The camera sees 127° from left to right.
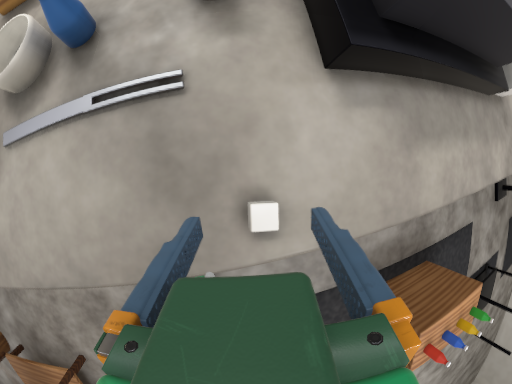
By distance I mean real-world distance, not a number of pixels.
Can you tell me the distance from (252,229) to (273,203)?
0.035 meters

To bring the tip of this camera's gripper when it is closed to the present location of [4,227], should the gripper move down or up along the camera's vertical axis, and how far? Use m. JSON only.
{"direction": "down", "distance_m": 0.031}

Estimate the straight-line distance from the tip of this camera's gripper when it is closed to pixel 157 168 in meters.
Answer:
0.137

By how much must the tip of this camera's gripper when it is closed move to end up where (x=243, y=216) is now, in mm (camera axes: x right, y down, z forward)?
(-14, 5, 88)

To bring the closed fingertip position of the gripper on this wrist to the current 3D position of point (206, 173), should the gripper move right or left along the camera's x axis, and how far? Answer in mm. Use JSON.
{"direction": "left", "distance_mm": 54}

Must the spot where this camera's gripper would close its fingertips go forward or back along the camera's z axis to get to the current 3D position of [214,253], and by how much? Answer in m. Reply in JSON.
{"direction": "forward", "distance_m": 0.085}

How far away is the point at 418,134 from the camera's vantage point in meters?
0.294

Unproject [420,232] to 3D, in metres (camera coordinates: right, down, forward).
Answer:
(1.290, 0.318, 1.471)

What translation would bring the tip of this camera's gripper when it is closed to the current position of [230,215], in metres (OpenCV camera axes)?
(-0.028, 0.003, 0.086)

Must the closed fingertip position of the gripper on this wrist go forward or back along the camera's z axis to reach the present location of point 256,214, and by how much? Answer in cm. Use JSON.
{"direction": "forward", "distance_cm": 6.8}

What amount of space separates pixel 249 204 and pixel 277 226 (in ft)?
0.123

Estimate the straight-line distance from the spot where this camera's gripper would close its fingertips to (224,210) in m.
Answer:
0.091

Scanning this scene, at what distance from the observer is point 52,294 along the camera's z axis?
40.91 inches

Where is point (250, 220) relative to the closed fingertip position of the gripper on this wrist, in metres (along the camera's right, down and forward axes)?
(-0.006, 0.007, 0.070)

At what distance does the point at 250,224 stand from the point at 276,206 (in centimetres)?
3.3

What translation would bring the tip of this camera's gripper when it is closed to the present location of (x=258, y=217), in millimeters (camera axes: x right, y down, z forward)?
(3, 4, 69)

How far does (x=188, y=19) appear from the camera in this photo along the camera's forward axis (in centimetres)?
22.7

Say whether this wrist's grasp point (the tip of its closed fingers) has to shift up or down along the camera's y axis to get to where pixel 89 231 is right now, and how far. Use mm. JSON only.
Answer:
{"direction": "down", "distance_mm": 25}

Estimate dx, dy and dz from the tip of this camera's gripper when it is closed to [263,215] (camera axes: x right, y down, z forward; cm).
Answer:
(0.8, 0.2, 6.9)

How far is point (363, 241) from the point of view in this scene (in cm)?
137.2
